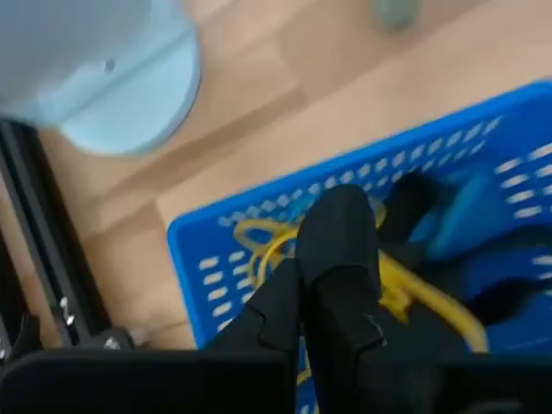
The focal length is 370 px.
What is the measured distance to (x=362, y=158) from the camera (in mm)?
137

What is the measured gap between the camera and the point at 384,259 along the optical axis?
0.480 ft

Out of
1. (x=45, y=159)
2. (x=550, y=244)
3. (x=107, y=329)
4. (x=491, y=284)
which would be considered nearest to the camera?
(x=550, y=244)

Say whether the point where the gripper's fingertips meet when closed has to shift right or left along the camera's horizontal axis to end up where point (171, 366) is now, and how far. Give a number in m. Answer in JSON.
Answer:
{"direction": "left", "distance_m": 0.016}

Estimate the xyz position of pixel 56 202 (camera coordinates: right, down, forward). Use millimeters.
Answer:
(-139, -3, 230)

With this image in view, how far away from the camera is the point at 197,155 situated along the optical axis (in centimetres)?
21.5

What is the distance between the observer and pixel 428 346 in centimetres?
6.2

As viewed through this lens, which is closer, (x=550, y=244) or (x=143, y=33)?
(x=550, y=244)

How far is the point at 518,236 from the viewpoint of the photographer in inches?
6.00

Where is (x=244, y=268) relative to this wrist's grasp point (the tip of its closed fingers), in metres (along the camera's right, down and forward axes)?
(-0.023, 0.012, 0.082)

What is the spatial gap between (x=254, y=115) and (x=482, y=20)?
122 mm

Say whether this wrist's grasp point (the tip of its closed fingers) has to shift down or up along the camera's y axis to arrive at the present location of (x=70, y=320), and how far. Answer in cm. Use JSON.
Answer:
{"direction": "down", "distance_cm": 4.5}

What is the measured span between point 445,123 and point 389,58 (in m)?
0.078

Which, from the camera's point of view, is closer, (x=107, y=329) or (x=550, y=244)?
(x=550, y=244)

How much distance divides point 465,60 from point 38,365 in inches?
8.20

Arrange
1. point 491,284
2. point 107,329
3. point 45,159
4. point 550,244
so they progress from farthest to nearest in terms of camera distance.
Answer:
1. point 45,159
2. point 107,329
3. point 491,284
4. point 550,244

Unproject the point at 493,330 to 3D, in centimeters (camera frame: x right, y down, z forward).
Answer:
(9.9, 5.6, 17.0)

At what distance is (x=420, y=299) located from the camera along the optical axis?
0.143m

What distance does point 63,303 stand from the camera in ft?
0.696

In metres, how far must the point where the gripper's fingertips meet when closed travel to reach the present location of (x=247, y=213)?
0.057

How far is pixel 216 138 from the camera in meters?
0.213

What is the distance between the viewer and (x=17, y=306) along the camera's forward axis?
23.0 centimetres

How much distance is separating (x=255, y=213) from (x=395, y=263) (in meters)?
0.061

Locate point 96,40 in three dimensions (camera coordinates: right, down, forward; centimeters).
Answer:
(-8.0, -7.4, 16.2)

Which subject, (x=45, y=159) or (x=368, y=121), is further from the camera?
(x=45, y=159)

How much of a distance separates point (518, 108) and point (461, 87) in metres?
0.061

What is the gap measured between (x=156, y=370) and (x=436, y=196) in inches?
6.10
